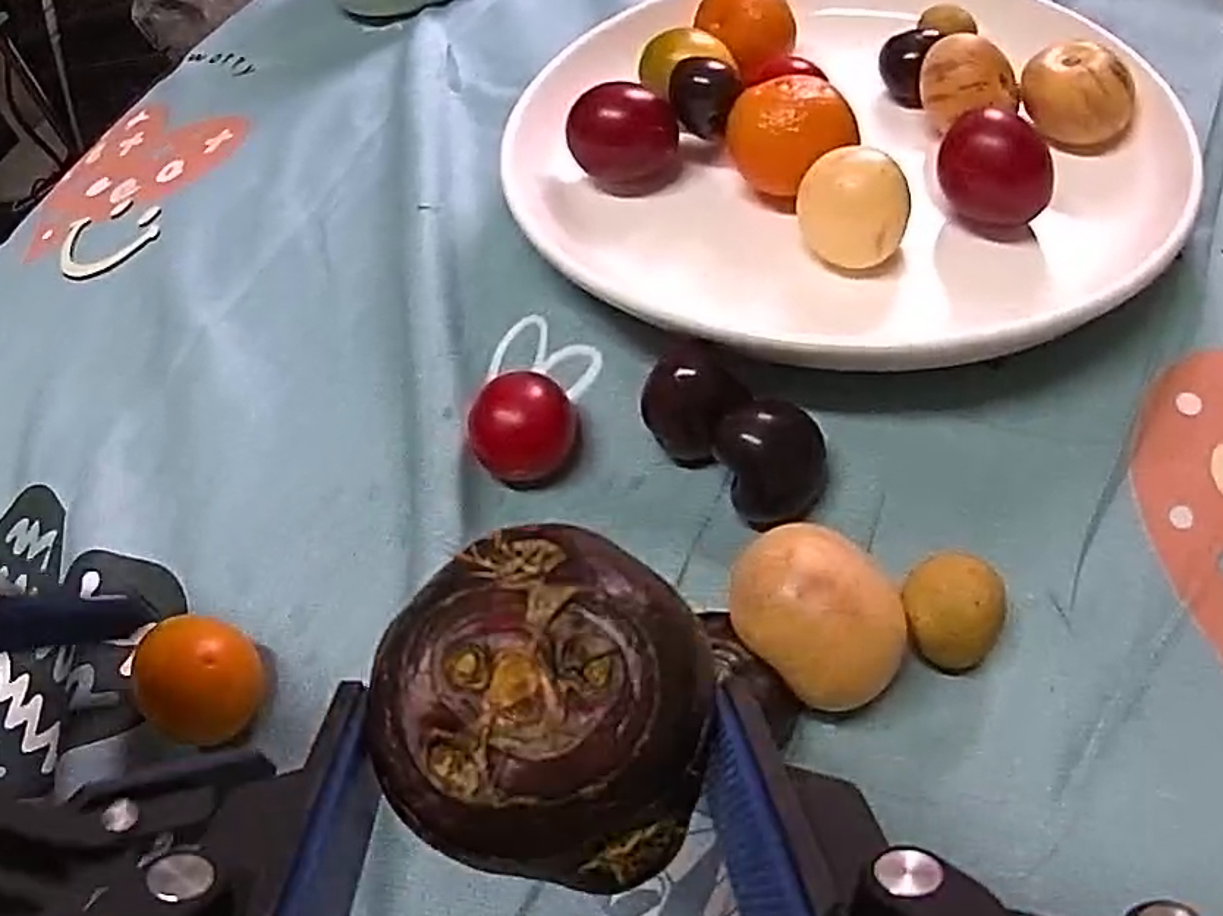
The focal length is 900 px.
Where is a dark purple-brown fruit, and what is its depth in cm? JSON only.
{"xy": [540, 699], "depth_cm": 10.1}
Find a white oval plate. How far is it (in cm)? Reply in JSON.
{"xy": [694, 257], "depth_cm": 29.3}
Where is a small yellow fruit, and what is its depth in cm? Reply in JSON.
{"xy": [955, 601], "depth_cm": 18.8}
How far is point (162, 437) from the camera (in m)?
0.321
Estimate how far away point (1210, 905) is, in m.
0.147
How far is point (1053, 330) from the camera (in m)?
0.206
